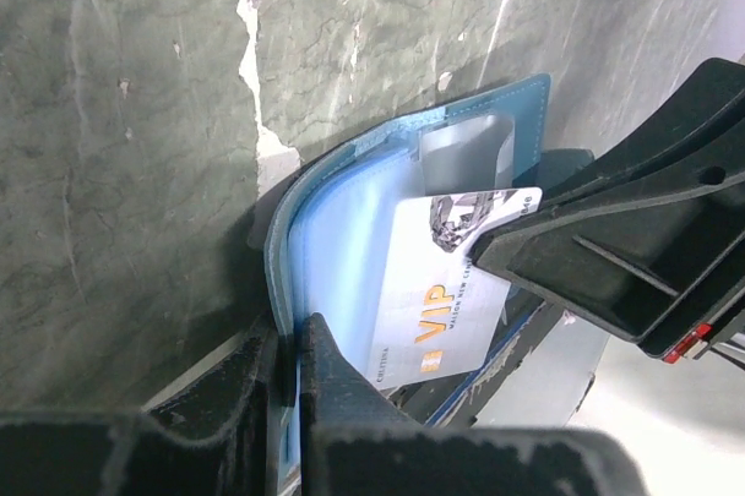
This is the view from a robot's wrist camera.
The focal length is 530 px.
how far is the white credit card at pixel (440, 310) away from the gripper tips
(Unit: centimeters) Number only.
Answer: 6.7
